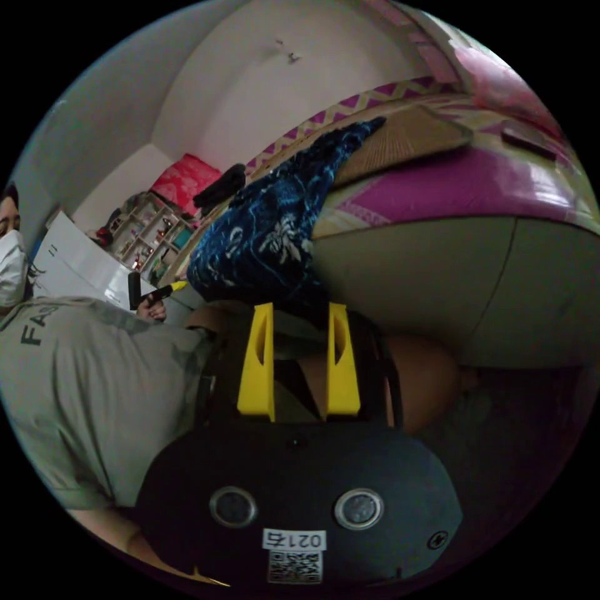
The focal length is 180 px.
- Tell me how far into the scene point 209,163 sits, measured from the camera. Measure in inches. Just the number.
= 85.2
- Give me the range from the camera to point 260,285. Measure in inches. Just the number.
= 11.9
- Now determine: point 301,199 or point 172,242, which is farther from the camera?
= point 172,242
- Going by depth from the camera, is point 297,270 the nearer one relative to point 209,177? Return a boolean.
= True
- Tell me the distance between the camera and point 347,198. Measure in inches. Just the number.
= 7.4
